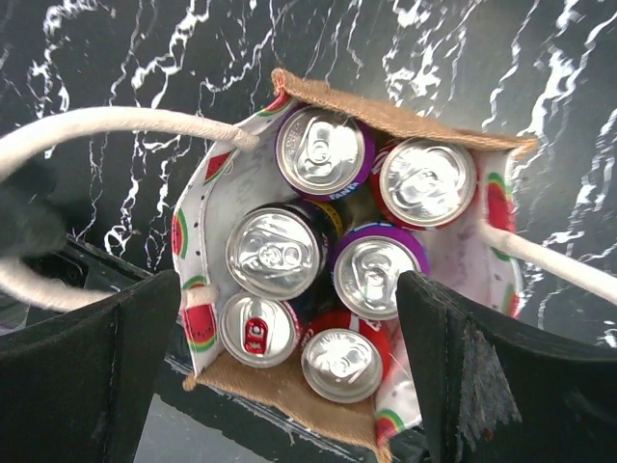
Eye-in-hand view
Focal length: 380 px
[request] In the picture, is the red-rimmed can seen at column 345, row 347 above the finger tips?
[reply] No.
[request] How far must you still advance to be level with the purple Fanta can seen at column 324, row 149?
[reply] 103 millimetres forward.
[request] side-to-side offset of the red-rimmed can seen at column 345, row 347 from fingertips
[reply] Just about 32 millimetres to the right.
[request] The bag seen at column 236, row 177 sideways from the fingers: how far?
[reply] 41 millimetres to the left, more or less.
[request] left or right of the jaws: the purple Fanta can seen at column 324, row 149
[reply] Right!
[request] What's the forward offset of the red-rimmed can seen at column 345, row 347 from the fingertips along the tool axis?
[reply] Estimated 19 millimetres.
